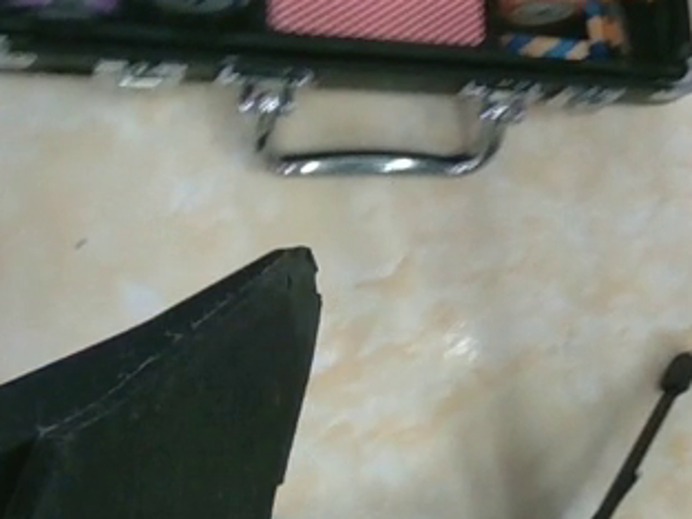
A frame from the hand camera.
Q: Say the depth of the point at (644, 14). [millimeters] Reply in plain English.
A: The camera sees the point at (644, 14) at a depth of 421 millimeters.
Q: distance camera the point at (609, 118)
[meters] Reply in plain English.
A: Along the camera's viewing axis, the point at (609, 118) is 0.440 meters out.
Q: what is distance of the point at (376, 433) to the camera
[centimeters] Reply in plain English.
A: The camera sees the point at (376, 433) at a depth of 39.6 centimeters.
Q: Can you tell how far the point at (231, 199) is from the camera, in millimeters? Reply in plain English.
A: Along the camera's viewing axis, the point at (231, 199) is 391 millimeters out.
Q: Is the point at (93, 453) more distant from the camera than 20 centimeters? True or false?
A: False.
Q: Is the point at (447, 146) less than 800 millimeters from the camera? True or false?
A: True.
